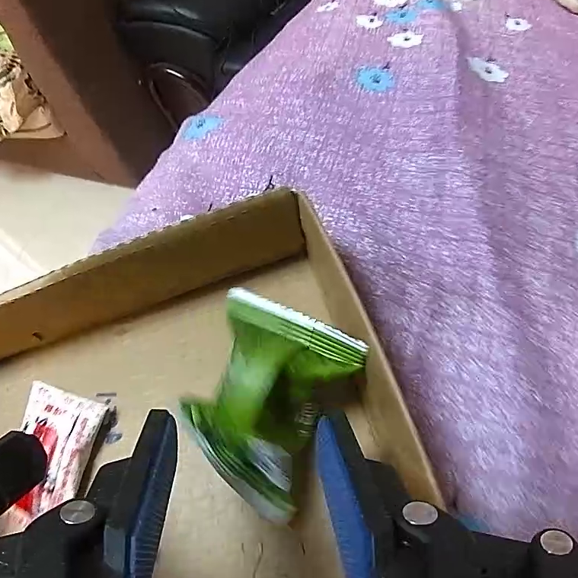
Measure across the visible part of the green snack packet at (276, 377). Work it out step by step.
Real size ≈ 6.0 cm
Edge pixels: (230, 485), (304, 314)
Apparent size = √((304 - 230)² + (485 - 314)²) = 186 px
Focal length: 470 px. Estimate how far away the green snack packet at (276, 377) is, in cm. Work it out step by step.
Distance = focal length × real size / apparent size = 470 × 6.0 / 186 = 15.2 cm
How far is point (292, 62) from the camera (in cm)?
26.4
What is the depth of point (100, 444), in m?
0.175
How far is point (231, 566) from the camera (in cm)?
14.1
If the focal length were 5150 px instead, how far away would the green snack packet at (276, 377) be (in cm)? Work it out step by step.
Distance = focal length × real size / apparent size = 5150 × 6.0 / 186 = 166.1 cm
